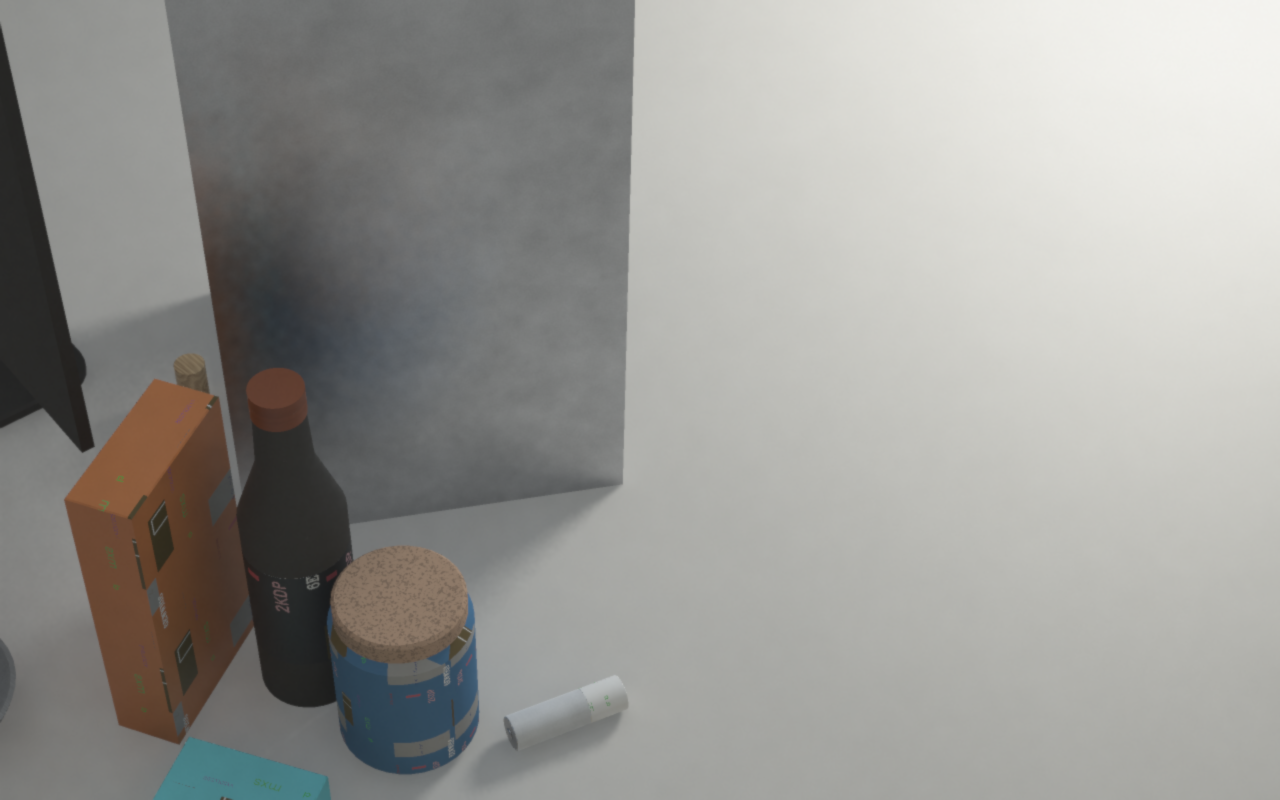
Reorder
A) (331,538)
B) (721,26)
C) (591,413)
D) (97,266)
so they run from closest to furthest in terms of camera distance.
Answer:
(331,538) < (591,413) < (97,266) < (721,26)

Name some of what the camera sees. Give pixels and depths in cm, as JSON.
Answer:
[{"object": "battery", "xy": [566, 712], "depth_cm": 124.1}, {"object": "box", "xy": [163, 558], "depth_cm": 115.5}]

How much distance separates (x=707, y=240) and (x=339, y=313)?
39.7 centimetres

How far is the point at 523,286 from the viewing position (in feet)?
4.118

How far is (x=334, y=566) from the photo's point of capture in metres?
1.191

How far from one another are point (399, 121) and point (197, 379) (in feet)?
1.092

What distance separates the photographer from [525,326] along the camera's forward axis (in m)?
1.278

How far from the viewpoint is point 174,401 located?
1.165 meters

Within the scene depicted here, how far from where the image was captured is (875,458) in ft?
4.641

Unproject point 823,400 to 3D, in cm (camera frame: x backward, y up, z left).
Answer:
(-145.1, 0.0, -12.2)

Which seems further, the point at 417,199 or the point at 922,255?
the point at 922,255

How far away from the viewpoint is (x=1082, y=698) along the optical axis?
1.281m

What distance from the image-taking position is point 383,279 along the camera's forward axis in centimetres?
122.8

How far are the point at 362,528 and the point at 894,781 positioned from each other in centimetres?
36.8

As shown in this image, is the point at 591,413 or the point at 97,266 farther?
the point at 97,266

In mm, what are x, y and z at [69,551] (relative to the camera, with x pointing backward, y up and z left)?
(-1343, -93, 352)

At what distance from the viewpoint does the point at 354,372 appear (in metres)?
1.274

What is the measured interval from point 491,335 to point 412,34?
0.221 m
